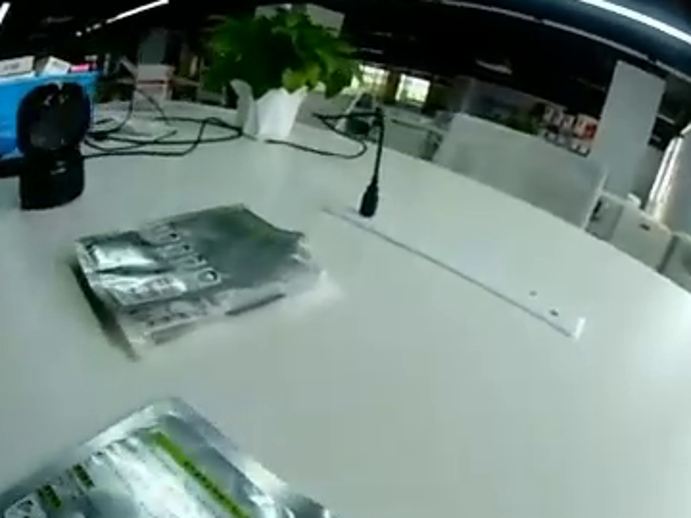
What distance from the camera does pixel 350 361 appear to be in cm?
22.3

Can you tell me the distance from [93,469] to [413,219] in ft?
1.433

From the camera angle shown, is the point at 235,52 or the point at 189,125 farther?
the point at 189,125

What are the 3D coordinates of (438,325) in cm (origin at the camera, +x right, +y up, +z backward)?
(6.6, -4.6, -27.9)

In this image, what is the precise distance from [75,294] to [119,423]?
0.124 meters

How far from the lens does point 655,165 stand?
166.42 inches

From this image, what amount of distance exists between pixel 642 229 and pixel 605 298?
2.477 metres

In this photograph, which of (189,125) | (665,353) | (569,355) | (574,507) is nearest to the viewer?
(574,507)

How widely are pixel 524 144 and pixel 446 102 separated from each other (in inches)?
189.51

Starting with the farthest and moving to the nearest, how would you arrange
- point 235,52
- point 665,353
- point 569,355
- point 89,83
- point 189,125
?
point 189,125 > point 235,52 > point 89,83 > point 665,353 > point 569,355

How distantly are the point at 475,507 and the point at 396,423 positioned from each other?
5.7 centimetres

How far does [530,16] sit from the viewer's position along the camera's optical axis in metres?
3.937

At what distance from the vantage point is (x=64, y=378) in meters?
0.163

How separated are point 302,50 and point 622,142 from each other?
5.005 meters

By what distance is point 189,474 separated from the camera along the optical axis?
13.1 cm

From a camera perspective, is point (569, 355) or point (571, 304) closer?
point (569, 355)

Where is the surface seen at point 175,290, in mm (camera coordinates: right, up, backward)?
(-102, -16, -230)

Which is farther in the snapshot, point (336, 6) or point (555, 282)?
point (336, 6)

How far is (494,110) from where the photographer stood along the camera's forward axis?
5056mm

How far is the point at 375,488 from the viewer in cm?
14.7

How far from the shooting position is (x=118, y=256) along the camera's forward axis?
0.821ft

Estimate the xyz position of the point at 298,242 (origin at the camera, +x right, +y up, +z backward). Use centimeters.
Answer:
(-3.5, 1.3, -30.4)

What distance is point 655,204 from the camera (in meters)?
4.250
